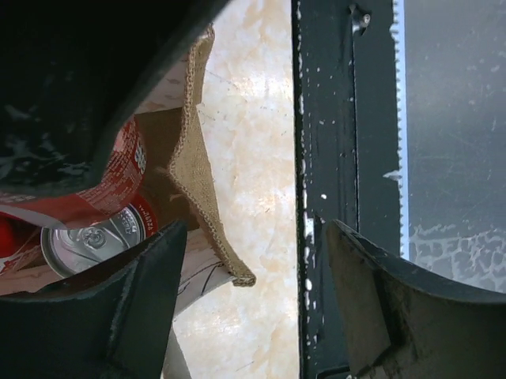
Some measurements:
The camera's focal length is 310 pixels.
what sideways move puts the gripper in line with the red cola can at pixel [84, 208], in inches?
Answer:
Left 2.5in.
